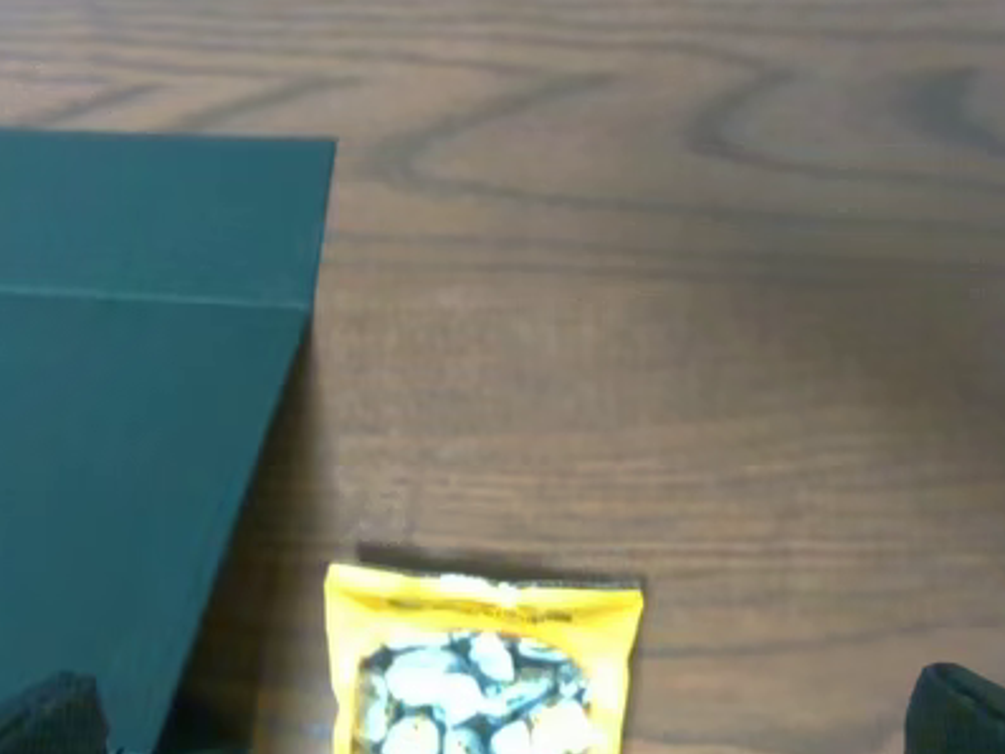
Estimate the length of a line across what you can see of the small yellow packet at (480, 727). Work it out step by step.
Actual size ≈ 9.5 cm
Endpoints: (335, 727), (621, 727)
Apparent size = 621 - 335 = 286 px
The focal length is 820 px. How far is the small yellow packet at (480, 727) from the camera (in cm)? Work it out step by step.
Distance = focal length * actual size / apparent size = 820 * 9.5 / 286 = 27.2 cm
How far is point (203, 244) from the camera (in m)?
0.343
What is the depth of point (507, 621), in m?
0.281
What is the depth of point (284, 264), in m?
0.339
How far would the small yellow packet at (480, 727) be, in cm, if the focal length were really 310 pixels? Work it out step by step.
Distance = focal length * actual size / apparent size = 310 * 9.5 / 286 = 10.3 cm
